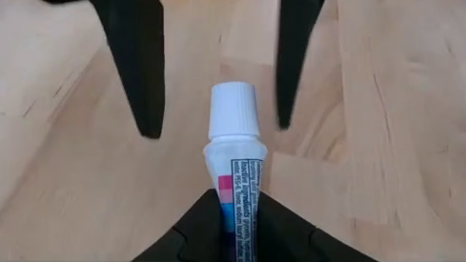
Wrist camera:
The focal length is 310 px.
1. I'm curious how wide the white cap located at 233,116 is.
1.5 centimeters
